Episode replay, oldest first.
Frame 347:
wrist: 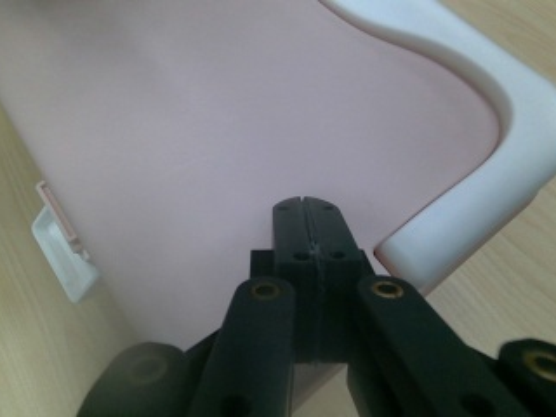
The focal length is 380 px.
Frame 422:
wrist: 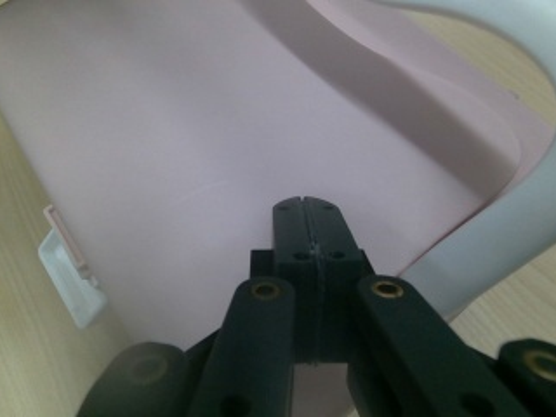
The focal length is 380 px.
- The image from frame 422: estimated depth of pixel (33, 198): 295 mm
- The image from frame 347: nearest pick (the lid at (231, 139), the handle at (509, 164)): the handle
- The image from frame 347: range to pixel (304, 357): 80 mm
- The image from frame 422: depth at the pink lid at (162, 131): 148 mm
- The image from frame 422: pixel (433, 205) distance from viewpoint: 110 mm
